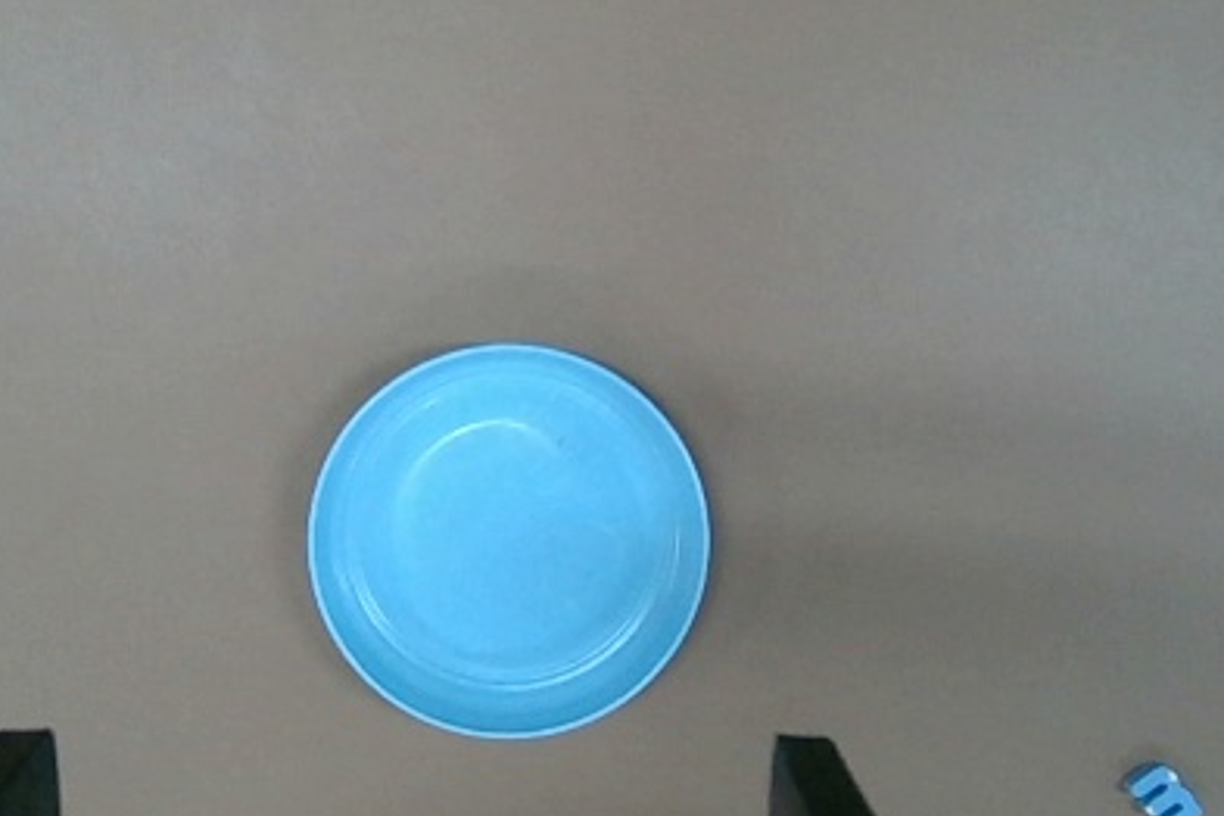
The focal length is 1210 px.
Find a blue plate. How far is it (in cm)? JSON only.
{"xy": [512, 509], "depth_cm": 61.9}
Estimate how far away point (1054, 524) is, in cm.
62.5
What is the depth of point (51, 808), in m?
0.151
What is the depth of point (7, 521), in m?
0.623
